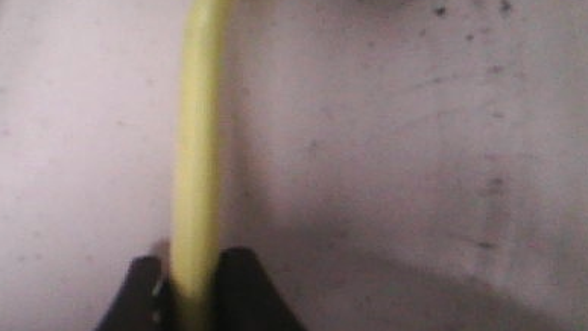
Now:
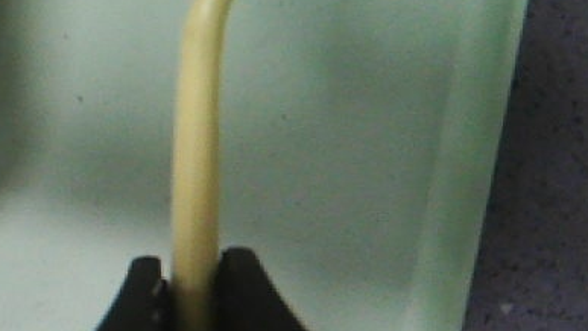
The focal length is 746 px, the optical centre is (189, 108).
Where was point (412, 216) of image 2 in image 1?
out of view
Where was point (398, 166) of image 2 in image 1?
out of view
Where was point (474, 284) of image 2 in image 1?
out of view
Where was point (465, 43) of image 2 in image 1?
out of view
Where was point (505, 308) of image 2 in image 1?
out of view
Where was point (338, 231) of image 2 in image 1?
out of view
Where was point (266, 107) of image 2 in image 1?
out of view
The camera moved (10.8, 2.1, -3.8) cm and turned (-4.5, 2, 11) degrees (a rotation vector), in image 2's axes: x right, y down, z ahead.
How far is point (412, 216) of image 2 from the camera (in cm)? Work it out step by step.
Same point in image 1: out of view, so can't triangulate
Depth ≈ 18.4 cm
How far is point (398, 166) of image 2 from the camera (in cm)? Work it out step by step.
Same point in image 1: out of view, so can't triangulate
Depth ≈ 18.2 cm
